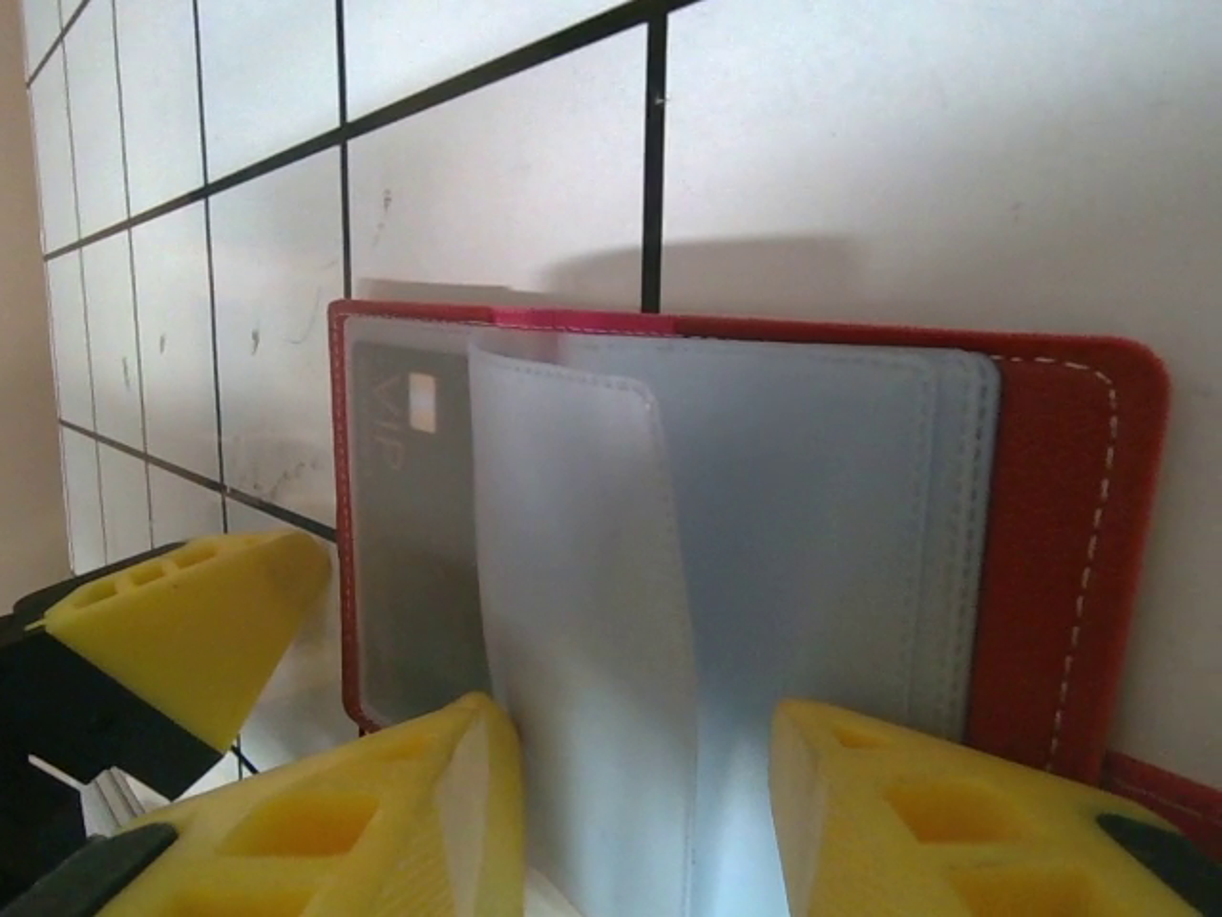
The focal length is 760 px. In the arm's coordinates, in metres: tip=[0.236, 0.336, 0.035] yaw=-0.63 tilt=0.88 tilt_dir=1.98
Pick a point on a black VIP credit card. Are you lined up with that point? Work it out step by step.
Black VIP credit card: at (413, 453)
Going straight down, the gripper lands at: (712, 709)
Gap right in the image ≈ -0.073 m
Gap up in the image ≈ 0.035 m
Image right, in the arm's axes = (cos(yaw), sin(yaw)) = (cos(-0.63), sin(-0.63)) = (0.808, -0.589)
Image up, in the arm's axes = (-sin(yaw), cos(yaw)) = (0.589, 0.808)
Move = gap right × image right + gap up × image up = -0.073 × (0.808, -0.589) + 0.035 × (0.589, 0.808) = (-0.038, 0.071) m
Target = tip + move = (0.236, 0.336) + (-0.038, 0.071) = (0.198, 0.407) m
Length of the move = √((-0.038)² + 0.071²) = 0.081 m
Lined up (within 0.02 m)? 0.081 ≥ 0.02, so no
